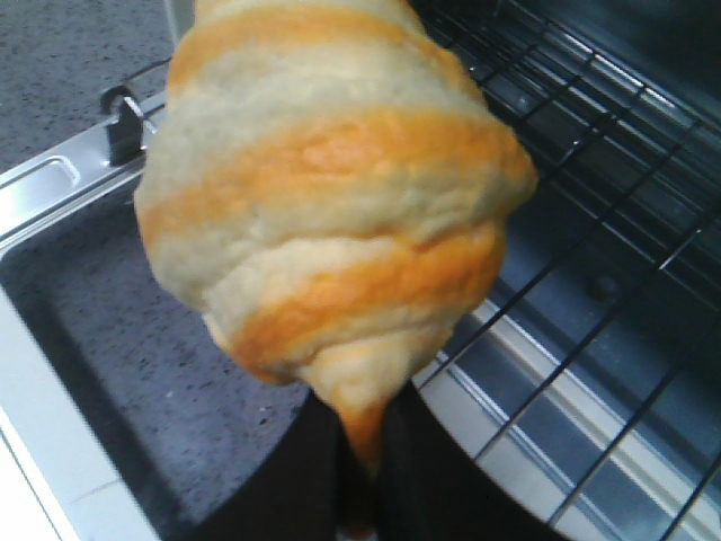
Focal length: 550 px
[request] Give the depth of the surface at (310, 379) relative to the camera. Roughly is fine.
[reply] Estimated at 0.10 m.
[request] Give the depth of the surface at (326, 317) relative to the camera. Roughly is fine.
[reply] Estimated at 0.10 m.
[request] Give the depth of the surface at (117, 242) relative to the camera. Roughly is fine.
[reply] Estimated at 0.25 m.
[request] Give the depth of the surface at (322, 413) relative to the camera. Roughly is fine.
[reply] Estimated at 0.09 m.
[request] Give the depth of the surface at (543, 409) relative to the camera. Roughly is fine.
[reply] Estimated at 0.20 m.
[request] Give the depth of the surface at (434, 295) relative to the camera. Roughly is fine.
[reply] Estimated at 0.11 m.
